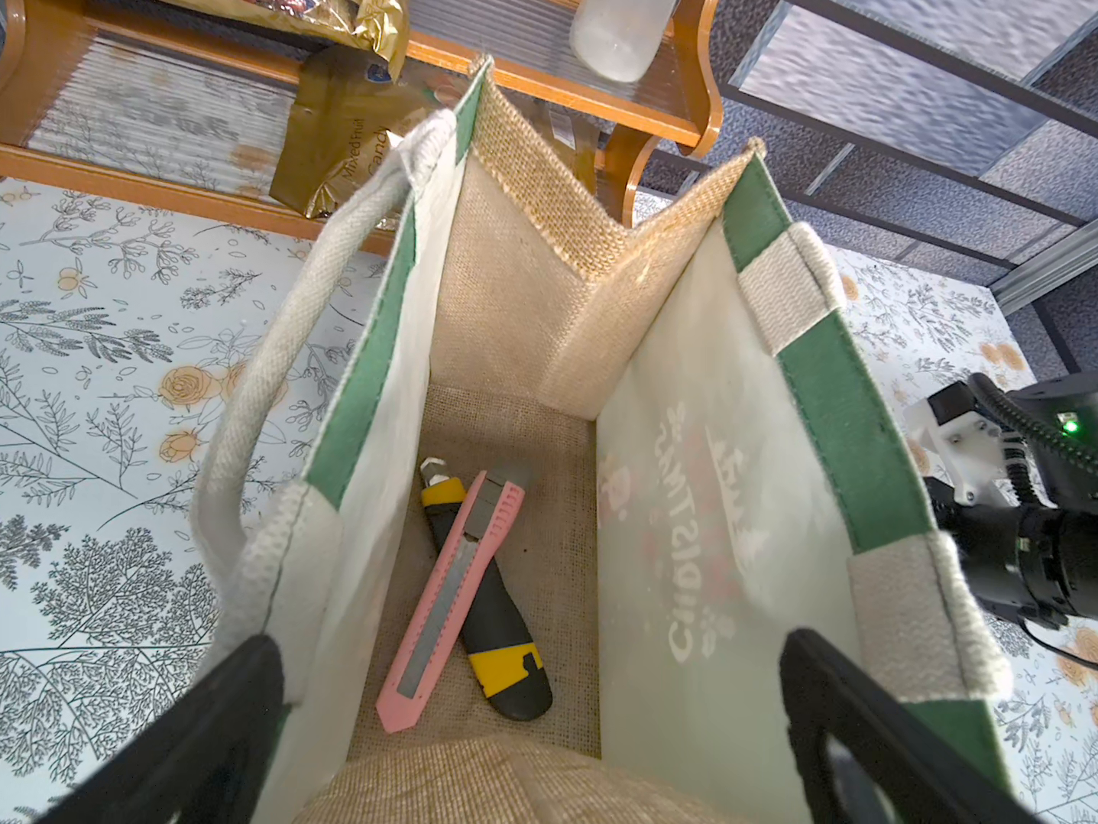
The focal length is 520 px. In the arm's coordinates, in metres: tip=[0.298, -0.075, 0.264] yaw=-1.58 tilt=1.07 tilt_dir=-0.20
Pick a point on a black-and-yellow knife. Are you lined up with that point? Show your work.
Black-and-yellow knife: pixel (504, 656)
Spot straight below the gripper: (393, 692)
Error right in the image ~ 0.060 m
Error up in the image ~ 0.017 m
Image right, in the arm's axes = (cos(yaw), sin(yaw)) = (cos(-1.58), sin(-1.58)) = (-0.009, -1.000)
Image up, in the arm's axes = (-sin(yaw), cos(yaw)) = (1.000, -0.009)
Move = error right * image right + error up * image up = 0.060 * (-0.009, -1.000) + 0.017 * (1.000, -0.009) = (0.016, -0.060) m
New position = tip + move = (0.298, -0.075) + (0.016, -0.060) = (0.314, -0.135) m
Length of the move = sqrt(0.016**2 + (-0.060)**2) = 0.062 m
Lined up (within 0.02 m)? 0.062 >= 0.02, so no
